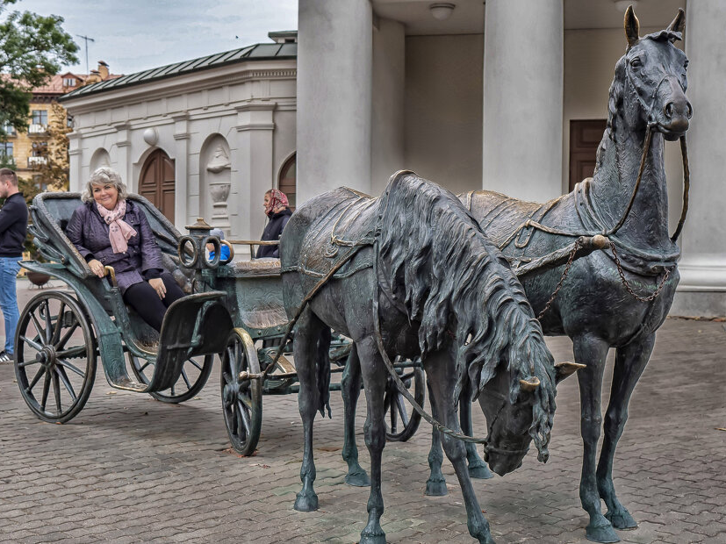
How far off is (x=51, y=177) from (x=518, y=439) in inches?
1612

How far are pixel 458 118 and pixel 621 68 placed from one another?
14.9m

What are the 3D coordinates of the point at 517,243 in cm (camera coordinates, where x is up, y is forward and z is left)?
(14, 451, -78)

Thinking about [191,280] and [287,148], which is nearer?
[191,280]

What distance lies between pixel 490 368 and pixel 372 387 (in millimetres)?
929

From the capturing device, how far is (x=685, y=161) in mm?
3928

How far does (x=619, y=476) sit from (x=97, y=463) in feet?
10.3

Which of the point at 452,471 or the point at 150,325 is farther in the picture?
the point at 150,325

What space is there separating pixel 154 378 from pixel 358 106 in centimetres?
968

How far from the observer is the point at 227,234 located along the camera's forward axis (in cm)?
1976

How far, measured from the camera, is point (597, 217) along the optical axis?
14.0 feet

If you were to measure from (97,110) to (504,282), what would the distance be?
853 inches

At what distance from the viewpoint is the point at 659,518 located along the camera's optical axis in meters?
4.40

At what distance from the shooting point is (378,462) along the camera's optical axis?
418 centimetres

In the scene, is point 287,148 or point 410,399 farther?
point 287,148

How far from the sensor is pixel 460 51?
18.5m

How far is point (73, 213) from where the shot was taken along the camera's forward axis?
6751mm

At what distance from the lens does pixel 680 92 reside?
3.76m

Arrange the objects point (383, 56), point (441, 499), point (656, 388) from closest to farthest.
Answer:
point (441, 499) < point (656, 388) < point (383, 56)

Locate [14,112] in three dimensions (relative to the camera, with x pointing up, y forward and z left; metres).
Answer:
(6.96, 38.59, 15.22)

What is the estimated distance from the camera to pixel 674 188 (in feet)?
55.5

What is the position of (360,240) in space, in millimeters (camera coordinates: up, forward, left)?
(144, 4094, 12)

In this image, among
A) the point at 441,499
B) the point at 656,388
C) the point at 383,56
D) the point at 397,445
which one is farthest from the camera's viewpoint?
the point at 383,56
